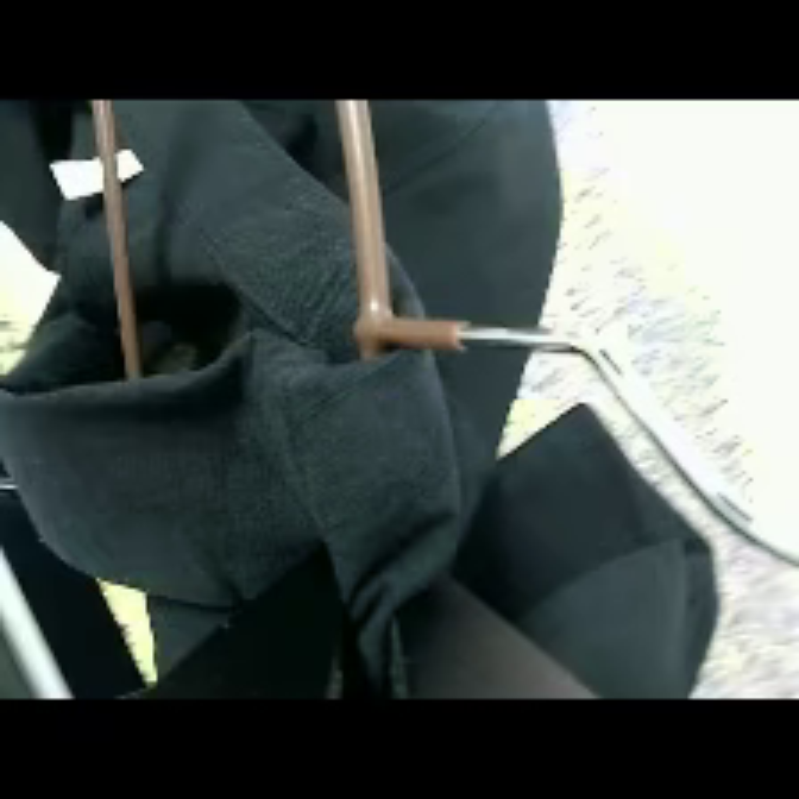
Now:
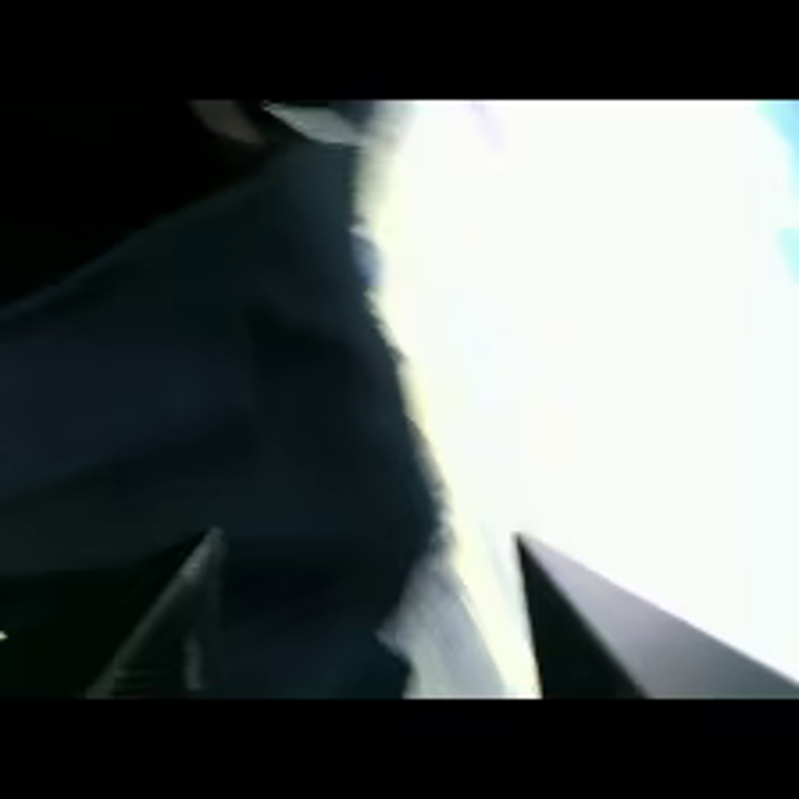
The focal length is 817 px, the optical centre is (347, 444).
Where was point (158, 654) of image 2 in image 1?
on the gripper
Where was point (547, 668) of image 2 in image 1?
on the gripper
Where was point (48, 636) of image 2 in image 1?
on the gripper
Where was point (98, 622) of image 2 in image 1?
on the gripper
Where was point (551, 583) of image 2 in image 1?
on the gripper
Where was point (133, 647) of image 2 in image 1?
on the gripper
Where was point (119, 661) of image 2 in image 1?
on the gripper
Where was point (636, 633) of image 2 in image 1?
on the gripper
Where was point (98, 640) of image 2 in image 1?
on the gripper
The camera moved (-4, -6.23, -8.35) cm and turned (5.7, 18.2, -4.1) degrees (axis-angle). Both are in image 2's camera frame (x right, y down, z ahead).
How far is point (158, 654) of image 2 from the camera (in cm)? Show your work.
In image 1: it moves with the camera, so can't triangulate
Estimated depth ≈ 15.6 cm
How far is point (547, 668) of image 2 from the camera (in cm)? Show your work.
In image 1: it moves with the camera, so can't triangulate
Estimated depth ≈ 17.5 cm
